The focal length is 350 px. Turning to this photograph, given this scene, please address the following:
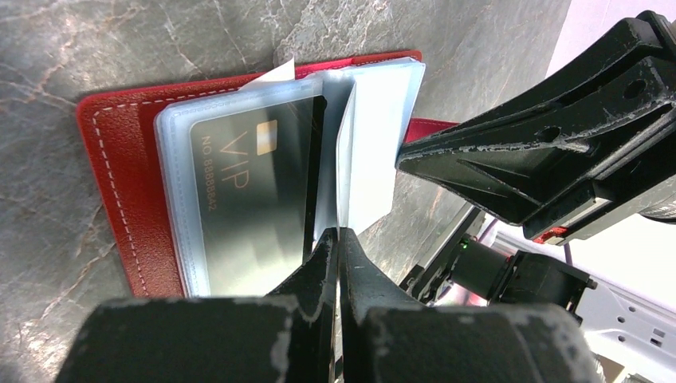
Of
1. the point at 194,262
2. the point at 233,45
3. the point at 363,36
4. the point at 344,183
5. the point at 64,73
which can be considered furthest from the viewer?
the point at 344,183

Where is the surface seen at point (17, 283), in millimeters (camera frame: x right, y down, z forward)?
(-80, 22, 84)

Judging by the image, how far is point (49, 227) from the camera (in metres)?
0.09

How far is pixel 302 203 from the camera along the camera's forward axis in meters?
0.16

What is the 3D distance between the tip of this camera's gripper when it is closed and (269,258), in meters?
0.04

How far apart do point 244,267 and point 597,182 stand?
6.46 inches

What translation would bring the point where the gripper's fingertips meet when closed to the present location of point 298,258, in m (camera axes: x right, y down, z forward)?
(-0.021, 0.015, 0.027)

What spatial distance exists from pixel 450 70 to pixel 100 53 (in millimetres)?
207

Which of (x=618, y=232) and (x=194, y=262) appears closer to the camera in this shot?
(x=194, y=262)

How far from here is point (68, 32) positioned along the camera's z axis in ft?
0.24

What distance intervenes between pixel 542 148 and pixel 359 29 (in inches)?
3.80

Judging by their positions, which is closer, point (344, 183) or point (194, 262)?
point (194, 262)

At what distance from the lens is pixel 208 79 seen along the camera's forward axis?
10.1cm

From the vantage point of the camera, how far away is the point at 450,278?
44.8 centimetres

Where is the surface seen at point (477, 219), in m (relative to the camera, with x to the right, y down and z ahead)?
(0.189, 0.036, 0.485)

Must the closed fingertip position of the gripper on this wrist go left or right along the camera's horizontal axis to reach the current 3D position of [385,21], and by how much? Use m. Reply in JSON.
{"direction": "right", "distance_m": 0.021}

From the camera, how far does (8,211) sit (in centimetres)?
7.7

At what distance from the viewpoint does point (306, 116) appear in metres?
0.14

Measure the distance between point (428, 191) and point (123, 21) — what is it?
10.07 inches

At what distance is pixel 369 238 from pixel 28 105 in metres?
0.20

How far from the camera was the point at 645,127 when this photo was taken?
132 mm

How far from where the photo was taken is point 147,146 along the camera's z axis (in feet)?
0.31

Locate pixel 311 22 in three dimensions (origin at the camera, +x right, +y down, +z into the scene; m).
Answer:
(-0.012, -0.061, 0.123)

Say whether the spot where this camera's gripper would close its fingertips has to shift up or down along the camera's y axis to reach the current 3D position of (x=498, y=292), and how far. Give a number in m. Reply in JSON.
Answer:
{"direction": "down", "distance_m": 0.099}

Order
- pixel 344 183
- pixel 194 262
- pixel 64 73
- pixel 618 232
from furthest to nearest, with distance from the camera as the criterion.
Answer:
1. pixel 618 232
2. pixel 344 183
3. pixel 194 262
4. pixel 64 73

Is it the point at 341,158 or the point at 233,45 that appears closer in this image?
the point at 233,45

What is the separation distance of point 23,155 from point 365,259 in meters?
0.09
